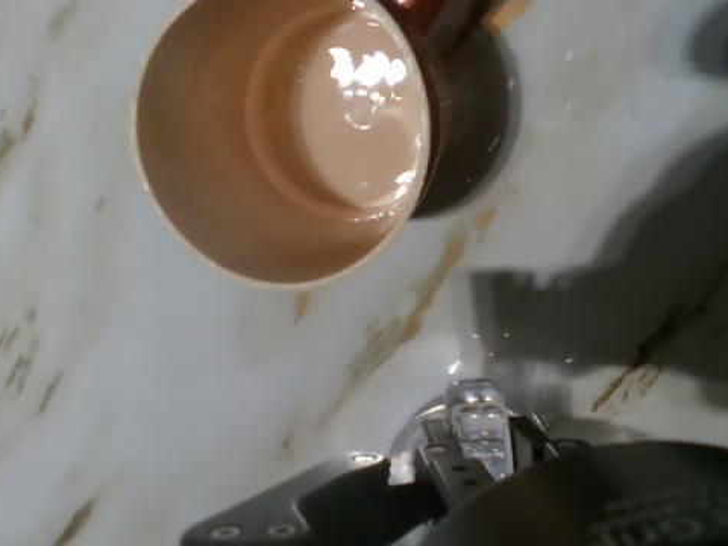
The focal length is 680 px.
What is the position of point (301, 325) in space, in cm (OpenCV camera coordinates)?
(-2.9, 2.4, 31.0)

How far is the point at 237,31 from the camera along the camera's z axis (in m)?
0.22

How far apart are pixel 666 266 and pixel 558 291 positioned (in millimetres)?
42

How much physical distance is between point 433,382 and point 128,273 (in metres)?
0.15

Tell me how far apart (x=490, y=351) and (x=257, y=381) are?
11.0cm

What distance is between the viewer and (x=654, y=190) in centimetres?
26.4

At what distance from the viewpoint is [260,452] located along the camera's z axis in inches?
13.14

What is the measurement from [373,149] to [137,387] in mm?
168

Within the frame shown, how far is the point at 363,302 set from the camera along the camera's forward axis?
30.1 centimetres

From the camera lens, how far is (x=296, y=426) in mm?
325

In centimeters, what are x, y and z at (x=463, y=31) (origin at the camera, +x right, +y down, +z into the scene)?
(3.8, -9.2, 26.1)

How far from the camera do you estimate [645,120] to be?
0.845ft

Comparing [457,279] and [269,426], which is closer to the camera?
[457,279]

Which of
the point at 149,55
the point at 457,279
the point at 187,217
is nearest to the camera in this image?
the point at 149,55

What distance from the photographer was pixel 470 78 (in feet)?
0.87

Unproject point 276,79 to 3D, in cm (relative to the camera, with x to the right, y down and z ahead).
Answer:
(-3.4, -7.5, 26.5)

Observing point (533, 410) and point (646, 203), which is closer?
point (646, 203)

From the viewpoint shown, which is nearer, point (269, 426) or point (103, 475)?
point (269, 426)

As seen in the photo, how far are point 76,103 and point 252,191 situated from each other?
0.358ft

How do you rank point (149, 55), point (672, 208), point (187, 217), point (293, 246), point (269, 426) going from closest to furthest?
point (149, 55) → point (187, 217) → point (293, 246) → point (672, 208) → point (269, 426)

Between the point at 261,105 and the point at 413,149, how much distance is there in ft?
0.20

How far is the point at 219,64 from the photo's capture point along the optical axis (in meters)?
0.22

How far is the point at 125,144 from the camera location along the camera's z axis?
0.30m
